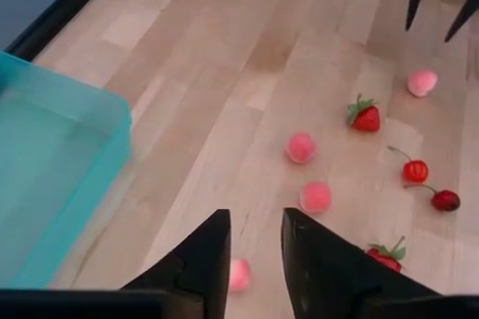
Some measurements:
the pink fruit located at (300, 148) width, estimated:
2.9 centimetres
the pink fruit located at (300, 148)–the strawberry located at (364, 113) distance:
9.3 centimetres
